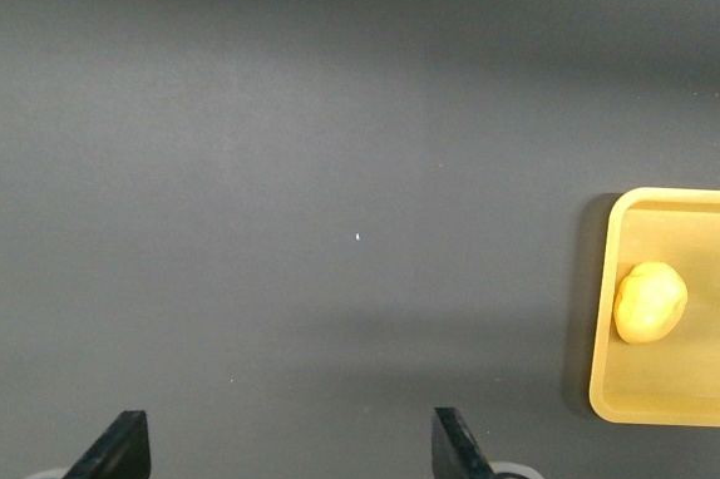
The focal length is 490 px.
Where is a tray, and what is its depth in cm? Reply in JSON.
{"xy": [620, 395], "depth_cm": 55.9}
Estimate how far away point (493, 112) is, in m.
0.530
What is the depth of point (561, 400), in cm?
56.2
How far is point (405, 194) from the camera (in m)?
0.538
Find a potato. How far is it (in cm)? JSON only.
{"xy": [651, 304], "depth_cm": 50.5}
